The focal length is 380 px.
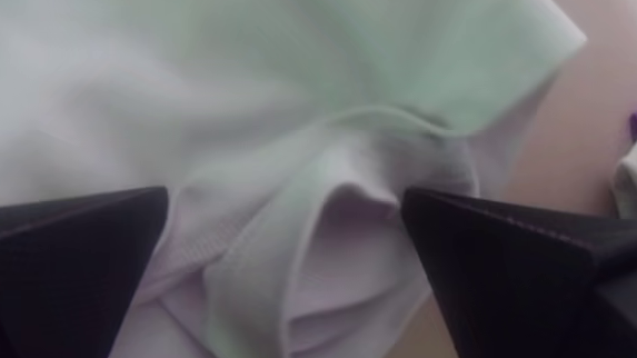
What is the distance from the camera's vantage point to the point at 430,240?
0.314 ft

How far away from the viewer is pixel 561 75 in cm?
18.9

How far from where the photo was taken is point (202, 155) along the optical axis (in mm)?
110

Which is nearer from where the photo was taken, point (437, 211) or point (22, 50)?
point (437, 211)

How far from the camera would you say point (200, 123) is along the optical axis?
110mm

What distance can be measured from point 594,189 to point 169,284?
0.732ft

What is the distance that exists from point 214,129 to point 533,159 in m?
0.163

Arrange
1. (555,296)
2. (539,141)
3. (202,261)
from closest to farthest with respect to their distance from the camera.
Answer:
(555,296) < (202,261) < (539,141)

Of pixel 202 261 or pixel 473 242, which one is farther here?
pixel 202 261

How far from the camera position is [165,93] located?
110 millimetres

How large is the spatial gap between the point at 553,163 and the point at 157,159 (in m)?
0.194

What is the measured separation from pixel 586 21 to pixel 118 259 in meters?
0.281

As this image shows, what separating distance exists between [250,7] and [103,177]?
7.2 centimetres

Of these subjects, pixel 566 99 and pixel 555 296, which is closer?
pixel 555 296

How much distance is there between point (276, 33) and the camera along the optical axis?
111mm

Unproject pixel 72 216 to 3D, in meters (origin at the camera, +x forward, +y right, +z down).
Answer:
(0.060, -0.044, 0.009)

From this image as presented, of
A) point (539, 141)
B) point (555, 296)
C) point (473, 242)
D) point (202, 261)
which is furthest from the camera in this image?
point (539, 141)

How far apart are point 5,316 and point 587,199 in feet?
0.818

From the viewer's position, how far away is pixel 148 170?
10.9 cm

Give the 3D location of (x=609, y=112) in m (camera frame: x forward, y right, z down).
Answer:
(0.191, 0.188, -0.030)

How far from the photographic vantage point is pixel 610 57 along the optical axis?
0.195 meters

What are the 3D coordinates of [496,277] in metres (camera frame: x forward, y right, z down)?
(0.070, 0.036, 0.021)

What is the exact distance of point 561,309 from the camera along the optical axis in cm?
5.0
